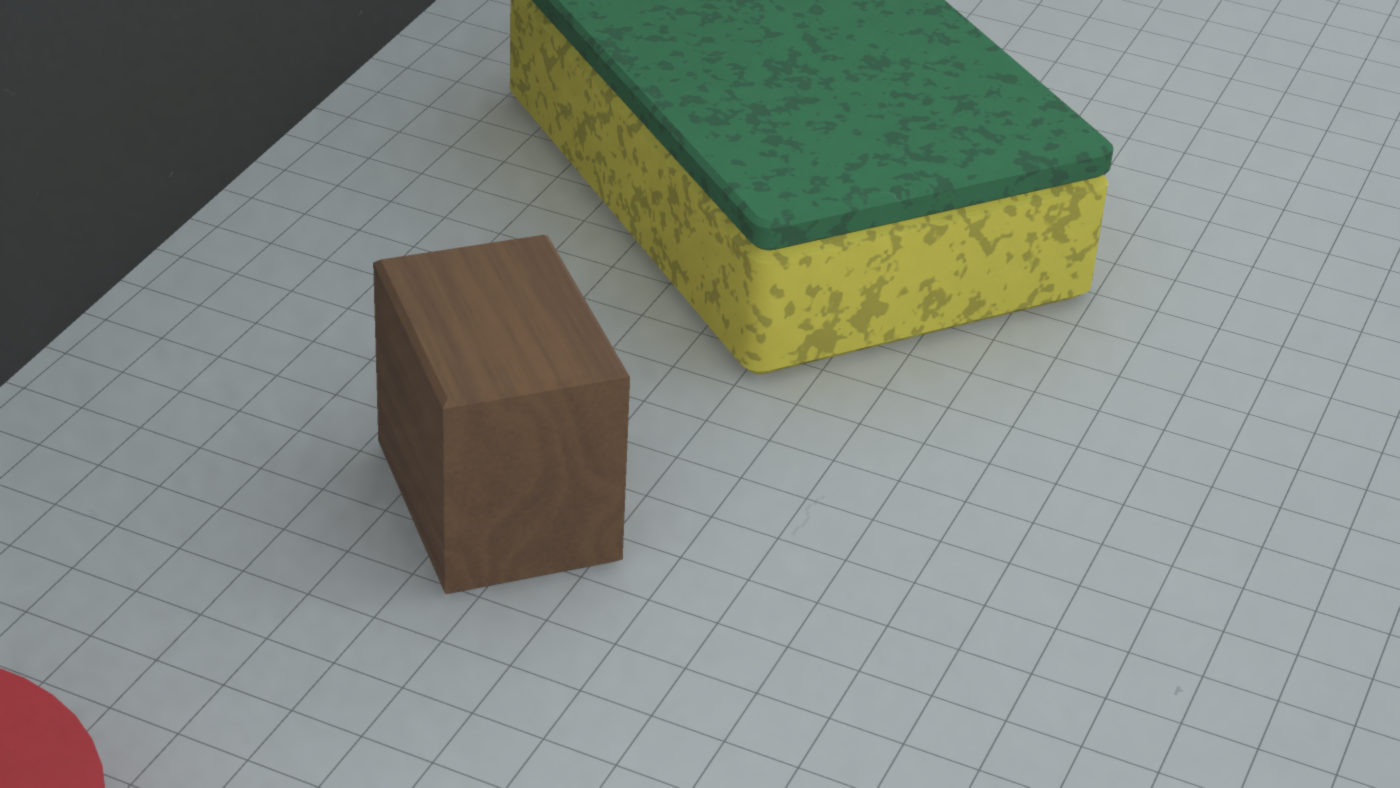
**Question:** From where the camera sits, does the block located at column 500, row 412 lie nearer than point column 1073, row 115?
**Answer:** Yes.

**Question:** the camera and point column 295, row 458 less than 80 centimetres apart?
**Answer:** Yes.

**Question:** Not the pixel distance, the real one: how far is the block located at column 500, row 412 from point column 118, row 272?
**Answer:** 11.4 centimetres.

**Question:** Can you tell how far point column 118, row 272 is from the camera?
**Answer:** 46.8 centimetres.

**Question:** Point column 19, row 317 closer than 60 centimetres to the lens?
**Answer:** Yes.

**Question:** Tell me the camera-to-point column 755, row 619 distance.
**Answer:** 40.2 centimetres.

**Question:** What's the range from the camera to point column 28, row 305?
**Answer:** 44.3 centimetres.

